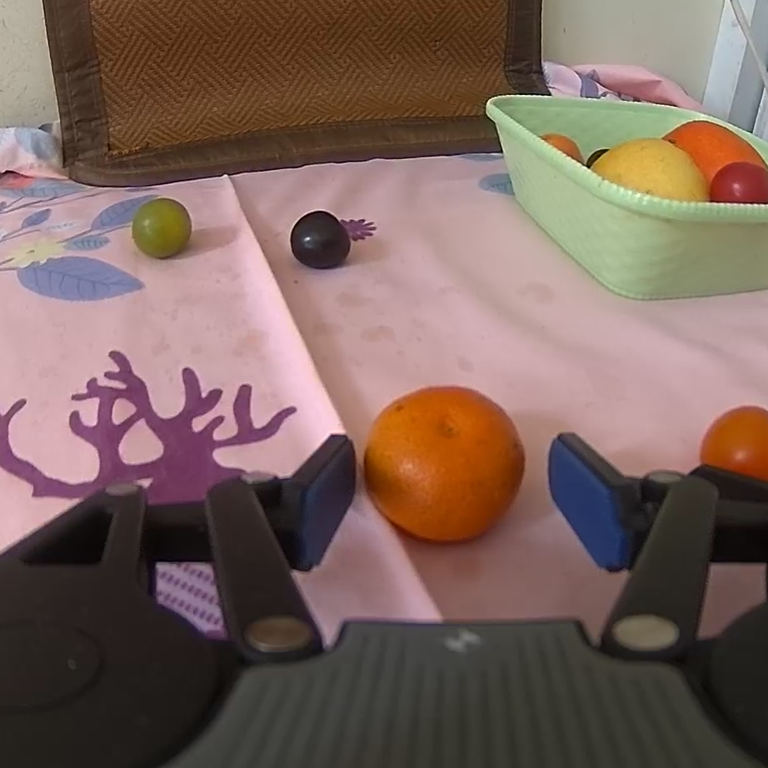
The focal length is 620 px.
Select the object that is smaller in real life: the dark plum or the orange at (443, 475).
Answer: the dark plum
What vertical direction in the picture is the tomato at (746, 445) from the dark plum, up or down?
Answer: down
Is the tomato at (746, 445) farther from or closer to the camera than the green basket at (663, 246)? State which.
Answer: closer
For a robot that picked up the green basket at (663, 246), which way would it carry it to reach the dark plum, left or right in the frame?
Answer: left
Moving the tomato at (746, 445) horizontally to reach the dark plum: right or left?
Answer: left
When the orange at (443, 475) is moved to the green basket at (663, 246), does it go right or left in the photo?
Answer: right
